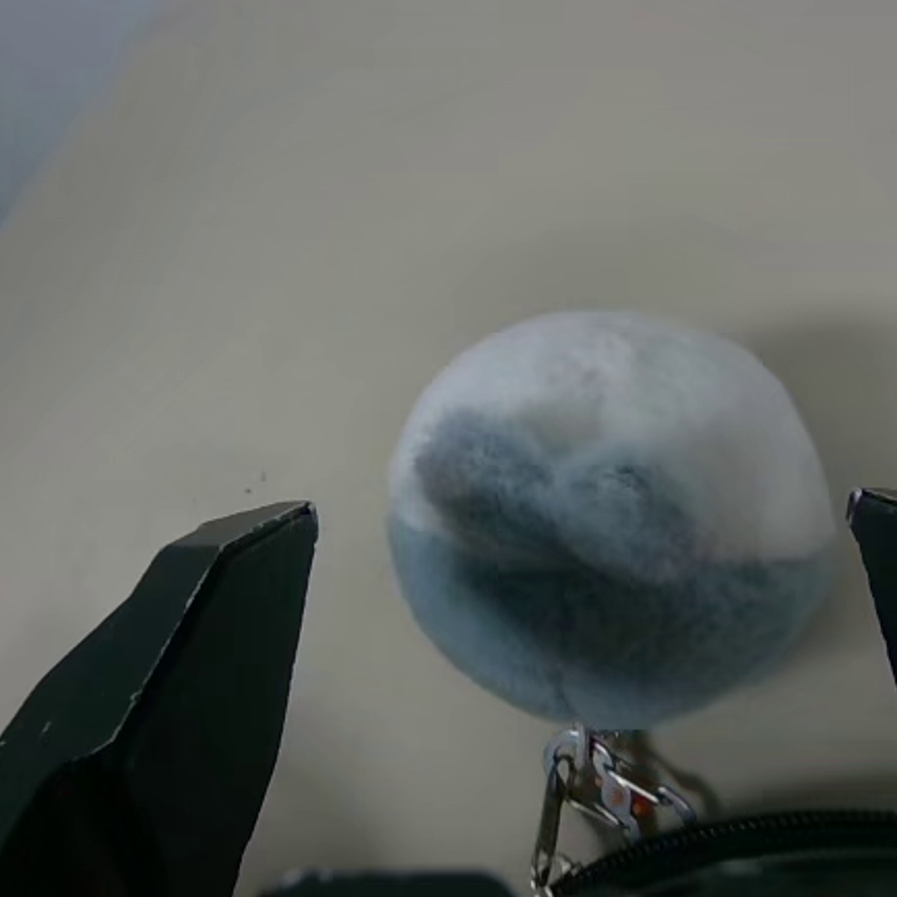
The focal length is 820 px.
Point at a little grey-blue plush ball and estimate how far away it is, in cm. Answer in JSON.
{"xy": [604, 515], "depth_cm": 10.2}
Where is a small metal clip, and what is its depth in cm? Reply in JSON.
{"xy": [588, 788], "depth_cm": 14.4}
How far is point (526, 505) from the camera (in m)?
0.107
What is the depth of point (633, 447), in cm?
10.3
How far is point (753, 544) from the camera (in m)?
0.105
